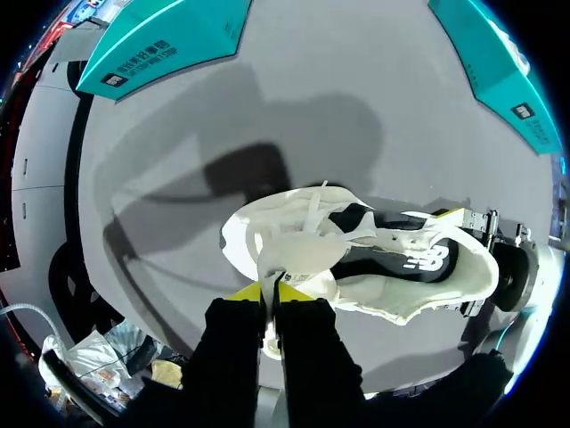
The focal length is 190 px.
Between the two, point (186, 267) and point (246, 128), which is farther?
point (186, 267)

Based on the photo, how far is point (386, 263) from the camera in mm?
171

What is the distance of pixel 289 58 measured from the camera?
0.196 m

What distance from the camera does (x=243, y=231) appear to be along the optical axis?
0.587 feet

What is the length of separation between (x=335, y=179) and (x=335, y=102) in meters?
0.098

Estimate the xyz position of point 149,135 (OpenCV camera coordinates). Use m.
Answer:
(-0.233, -0.141, 0.259)

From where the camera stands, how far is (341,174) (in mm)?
205

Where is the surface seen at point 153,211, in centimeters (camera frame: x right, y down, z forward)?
(-21.3, -0.3, 27.2)

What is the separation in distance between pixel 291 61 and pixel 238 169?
0.172 m

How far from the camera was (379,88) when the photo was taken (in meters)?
0.178

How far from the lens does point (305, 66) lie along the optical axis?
0.194 metres

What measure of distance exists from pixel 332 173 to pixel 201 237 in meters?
0.196

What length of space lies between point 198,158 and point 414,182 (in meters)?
0.288

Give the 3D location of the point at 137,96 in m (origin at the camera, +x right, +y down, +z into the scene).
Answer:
(-0.305, -0.252, 0.261)

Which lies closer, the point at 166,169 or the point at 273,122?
the point at 273,122

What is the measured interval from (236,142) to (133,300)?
0.448 meters

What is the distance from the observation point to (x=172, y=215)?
0.859 ft

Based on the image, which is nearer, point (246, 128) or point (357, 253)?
point (357, 253)

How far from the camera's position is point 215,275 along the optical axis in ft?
0.843

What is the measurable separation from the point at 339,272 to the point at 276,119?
0.195 metres

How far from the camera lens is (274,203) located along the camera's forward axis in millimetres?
184
